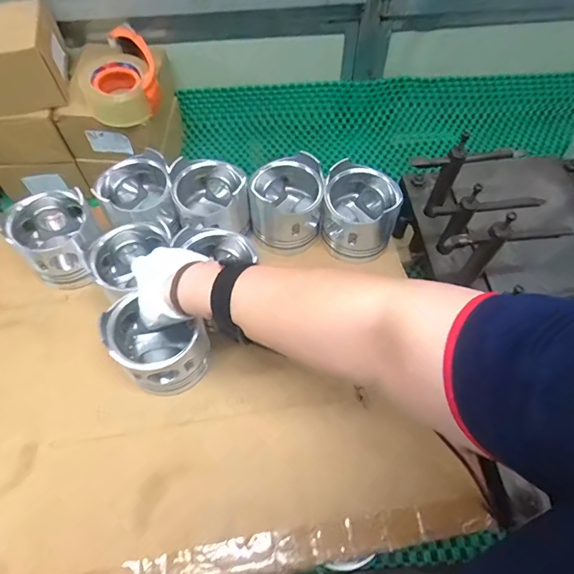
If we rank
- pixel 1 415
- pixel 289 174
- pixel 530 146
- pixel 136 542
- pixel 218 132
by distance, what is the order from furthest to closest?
pixel 530 146
pixel 218 132
pixel 289 174
pixel 1 415
pixel 136 542

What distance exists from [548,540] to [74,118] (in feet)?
2.647

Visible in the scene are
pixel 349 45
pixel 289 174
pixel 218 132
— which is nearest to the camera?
pixel 289 174

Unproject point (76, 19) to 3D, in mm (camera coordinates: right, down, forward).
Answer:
(-410, -522, 816)

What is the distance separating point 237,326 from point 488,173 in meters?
0.534

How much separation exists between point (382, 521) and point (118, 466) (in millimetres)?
305

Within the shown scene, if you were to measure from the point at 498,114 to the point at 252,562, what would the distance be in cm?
122.3

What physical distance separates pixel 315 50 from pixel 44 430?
2.959 feet

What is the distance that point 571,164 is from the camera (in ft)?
2.352

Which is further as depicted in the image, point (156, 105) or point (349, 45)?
point (349, 45)

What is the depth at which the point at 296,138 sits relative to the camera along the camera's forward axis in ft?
3.239

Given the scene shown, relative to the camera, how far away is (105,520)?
1.507 feet

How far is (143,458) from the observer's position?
0.487m

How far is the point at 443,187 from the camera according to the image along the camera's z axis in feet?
1.952

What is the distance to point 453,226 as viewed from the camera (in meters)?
0.563

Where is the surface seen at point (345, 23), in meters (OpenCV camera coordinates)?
(0.116, -0.525, 0.834)

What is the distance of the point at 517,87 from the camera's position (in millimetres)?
1129

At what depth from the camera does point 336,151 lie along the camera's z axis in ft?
3.216

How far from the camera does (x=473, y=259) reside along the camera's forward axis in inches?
19.95

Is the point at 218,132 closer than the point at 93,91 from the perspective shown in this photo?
No

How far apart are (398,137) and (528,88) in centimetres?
44.8

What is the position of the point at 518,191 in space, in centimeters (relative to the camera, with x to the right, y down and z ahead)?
(38.8, -15.9, 70.2)

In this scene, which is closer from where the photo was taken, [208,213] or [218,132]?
[208,213]
